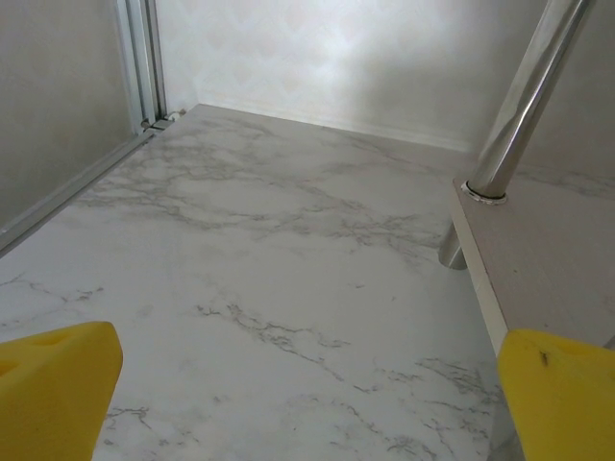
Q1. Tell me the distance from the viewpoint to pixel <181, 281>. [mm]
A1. 255 mm

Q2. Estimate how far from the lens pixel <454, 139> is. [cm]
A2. 47.4 cm

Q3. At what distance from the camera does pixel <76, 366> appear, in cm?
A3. 7.9 cm

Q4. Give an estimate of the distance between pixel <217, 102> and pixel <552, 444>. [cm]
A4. 51.1 cm

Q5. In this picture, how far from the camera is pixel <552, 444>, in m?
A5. 0.075 m

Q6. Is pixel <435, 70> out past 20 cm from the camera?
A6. yes

